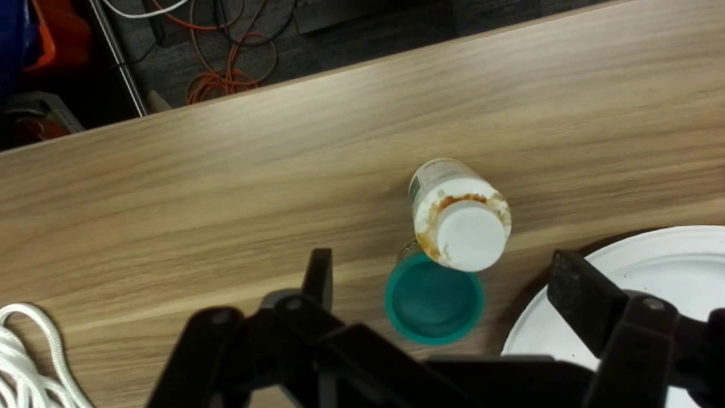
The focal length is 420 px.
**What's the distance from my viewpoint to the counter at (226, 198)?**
About 266 millimeters

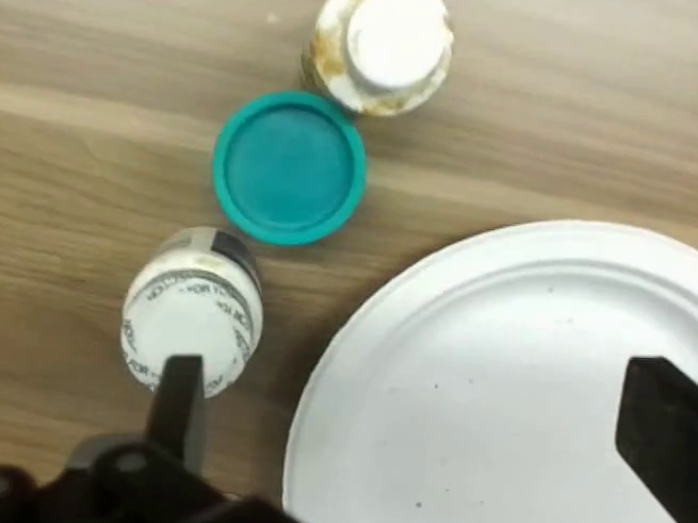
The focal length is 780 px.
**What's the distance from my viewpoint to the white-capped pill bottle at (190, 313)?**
About 230 millimeters

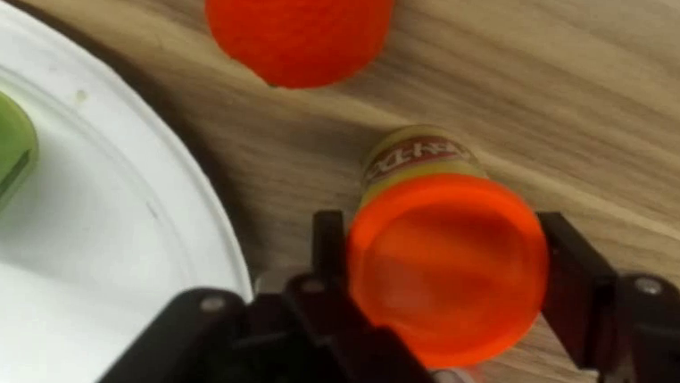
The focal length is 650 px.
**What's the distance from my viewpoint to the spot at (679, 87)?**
About 194 millimeters

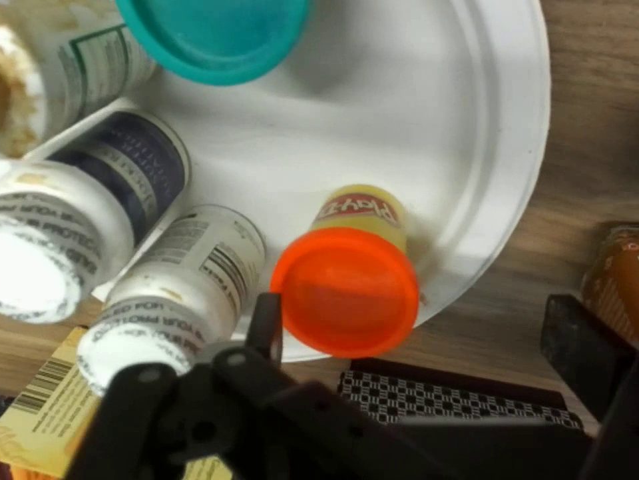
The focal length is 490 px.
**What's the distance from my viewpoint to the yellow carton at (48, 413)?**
About 230 millimeters

